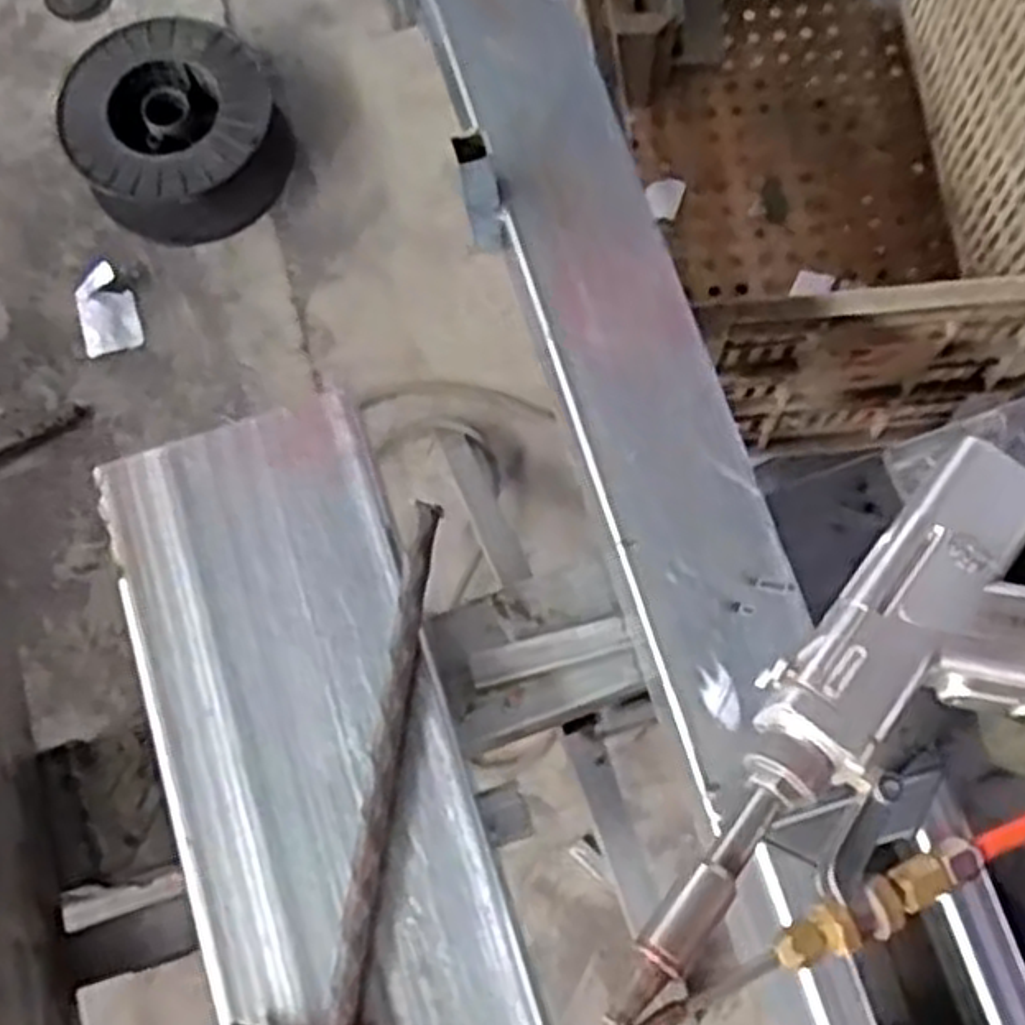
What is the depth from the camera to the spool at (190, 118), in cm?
139.9
